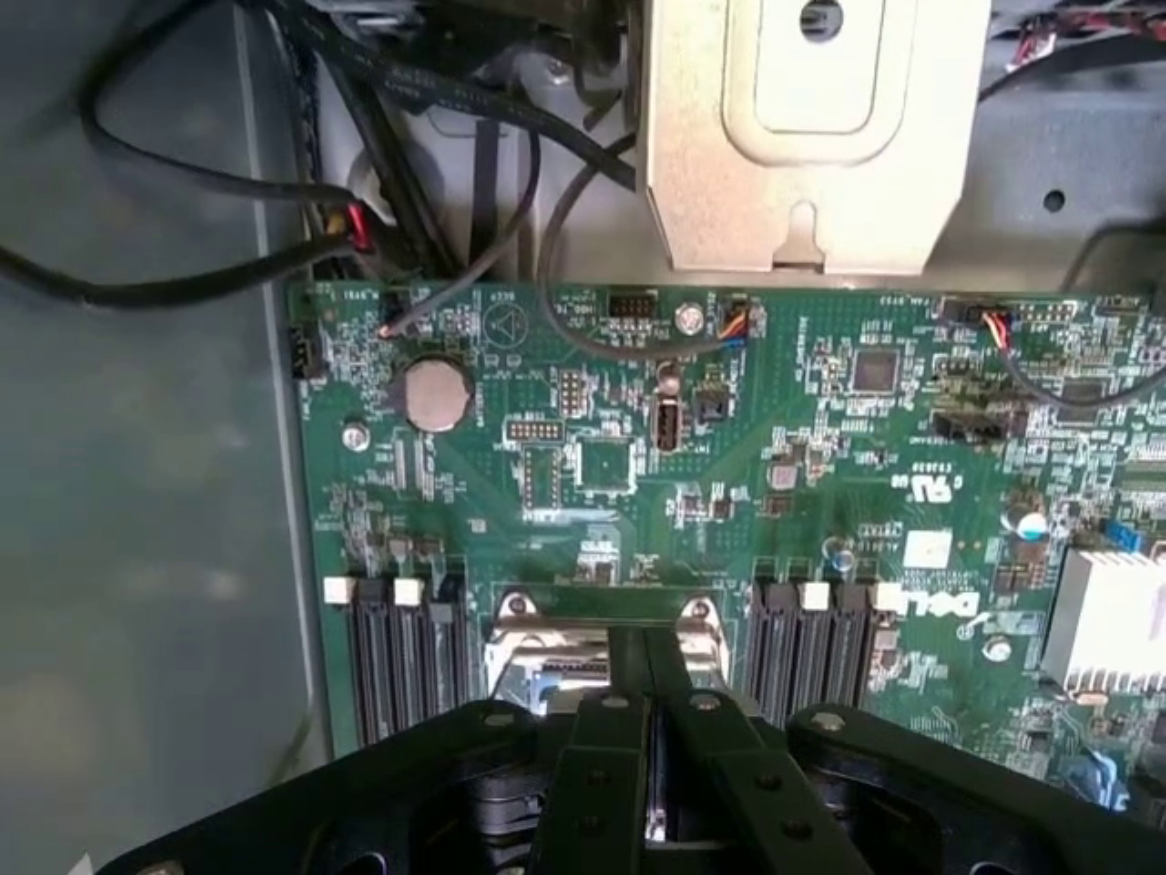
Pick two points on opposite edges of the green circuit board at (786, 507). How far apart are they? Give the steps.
Actual size ≈ 22.6 cm
Endpoints: (302, 434), (1064, 549)
Size in pixels = √((1064 - 302)² + (549 - 434)²) = 771 px
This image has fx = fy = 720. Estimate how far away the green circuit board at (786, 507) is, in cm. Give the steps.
Distance from the camera = focal length × actual size / size in pixels = 720 × 22.6 / 771 = 21.1 cm
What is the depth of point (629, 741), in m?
0.10
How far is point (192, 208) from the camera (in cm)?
15.4
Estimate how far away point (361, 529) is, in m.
0.22
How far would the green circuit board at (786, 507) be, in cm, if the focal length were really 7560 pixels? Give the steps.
Distance from the camera = focal length × actual size / size in pixels = 7560 × 22.6 / 771 = 221.6 cm
